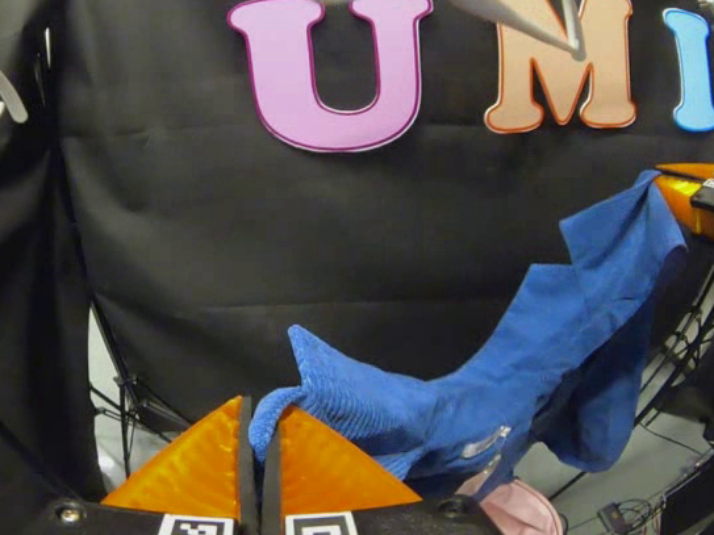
The camera's distance to point (x=314, y=182) comes out to 636 mm.
Depth comparison of point (x=366, y=70) and point (x=209, y=302): the farther is point (x=209, y=302).
From point (x=141, y=118) to point (x=314, y=182) it is 306 mm.
Point (x=182, y=389) has a depth from the camera of 855 mm.
From the lens, point (x=205, y=448) is about 104 mm away.
In this image, the depth of point (x=141, y=118) is roughly 562 mm.
The range from the camera to point (x=314, y=250) is 692 mm.
The distance separating point (x=182, y=389) and point (x=314, y=250) is roughly 498 mm.
